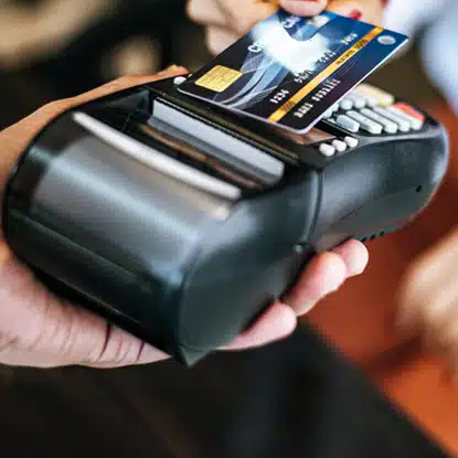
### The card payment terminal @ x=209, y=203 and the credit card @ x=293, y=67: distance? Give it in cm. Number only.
9.3

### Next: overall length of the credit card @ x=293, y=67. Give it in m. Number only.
0.092

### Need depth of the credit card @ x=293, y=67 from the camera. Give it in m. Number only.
0.575

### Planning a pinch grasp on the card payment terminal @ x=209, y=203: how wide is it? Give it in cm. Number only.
9.7

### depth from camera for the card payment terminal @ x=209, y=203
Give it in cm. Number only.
50.3

